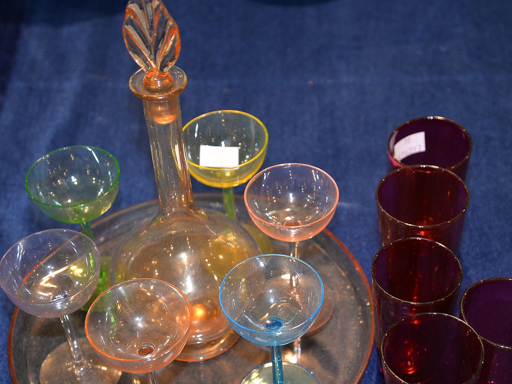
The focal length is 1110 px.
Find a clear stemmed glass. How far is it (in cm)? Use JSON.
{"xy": [293, 211], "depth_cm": 78.2}
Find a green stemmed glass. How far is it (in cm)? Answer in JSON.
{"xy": [76, 189], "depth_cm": 80.1}
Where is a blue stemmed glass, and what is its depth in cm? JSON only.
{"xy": [273, 324], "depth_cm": 69.9}
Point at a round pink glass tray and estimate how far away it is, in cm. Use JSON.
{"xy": [200, 378], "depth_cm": 75.4}
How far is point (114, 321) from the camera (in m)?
0.707
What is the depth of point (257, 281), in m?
0.714
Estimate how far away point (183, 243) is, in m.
0.754
